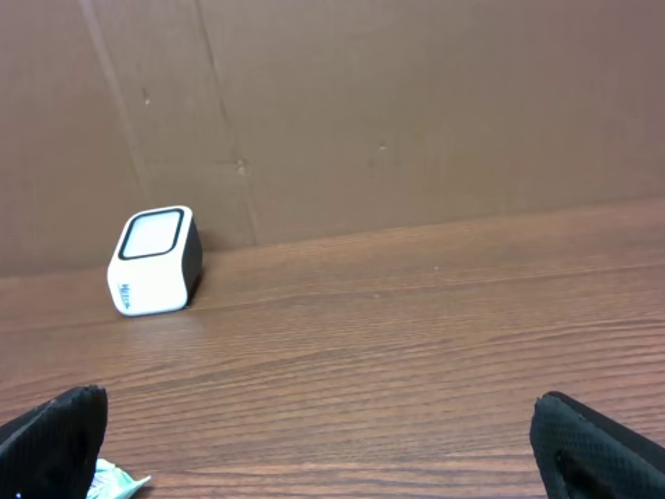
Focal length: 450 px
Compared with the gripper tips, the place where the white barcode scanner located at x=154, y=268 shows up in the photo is higher.
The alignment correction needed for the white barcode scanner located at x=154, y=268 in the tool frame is 18.7 cm left and 15.9 cm down.
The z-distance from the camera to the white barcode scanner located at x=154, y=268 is 50.5 cm.
